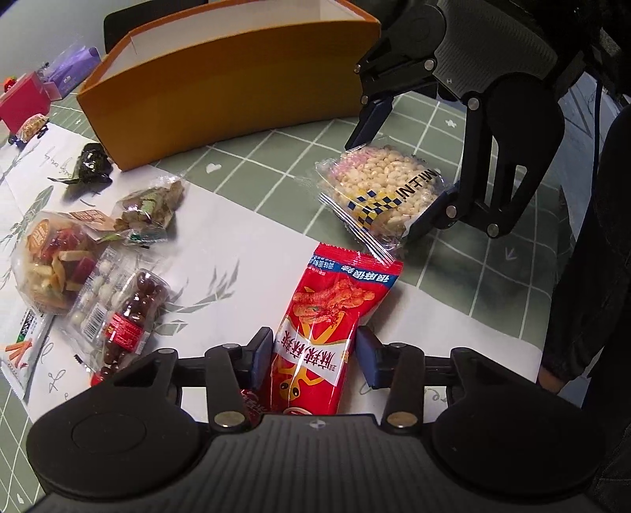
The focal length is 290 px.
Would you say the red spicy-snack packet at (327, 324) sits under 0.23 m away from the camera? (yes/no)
yes
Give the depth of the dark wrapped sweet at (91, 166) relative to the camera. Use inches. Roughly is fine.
10 in.
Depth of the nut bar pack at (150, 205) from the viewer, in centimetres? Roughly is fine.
20 cm, roughly.
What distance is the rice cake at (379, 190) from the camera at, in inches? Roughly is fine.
Roughly 7 in from the viewpoint.
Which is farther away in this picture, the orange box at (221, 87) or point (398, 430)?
The orange box at (221, 87), by depth.
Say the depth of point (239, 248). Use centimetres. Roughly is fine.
It's about 22 cm away.
